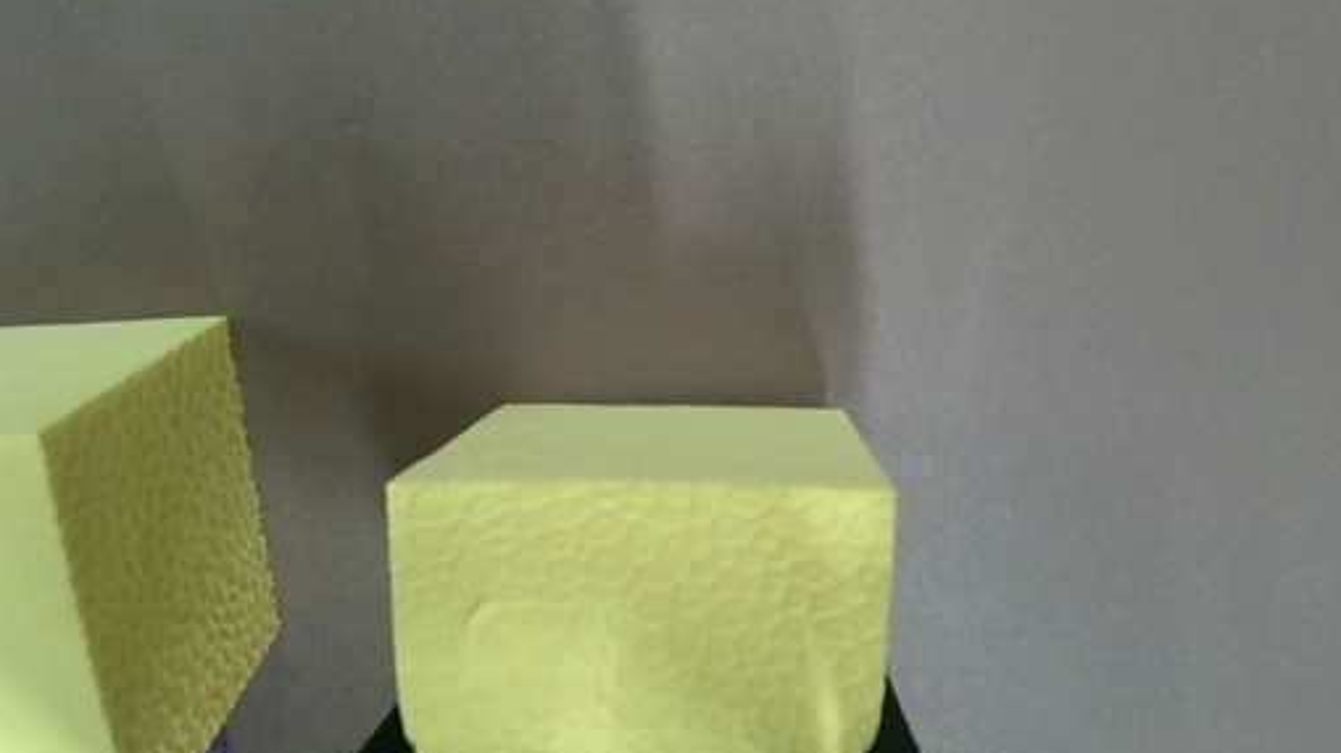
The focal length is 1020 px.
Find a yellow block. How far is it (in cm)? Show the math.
Position in the image: (644, 601)
Opposite edges: (399, 680), (881, 687)
Apparent size = √((881 − 399)² + (687 − 680)²) = 482 px
Physical size ≈ 6.0 cm
Distance = focal length × physical size / apparent size = 1020 × 6.0 / 482 = 12.7 cm
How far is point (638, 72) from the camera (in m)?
0.167
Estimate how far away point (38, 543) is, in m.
0.118
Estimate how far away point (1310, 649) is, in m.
0.210
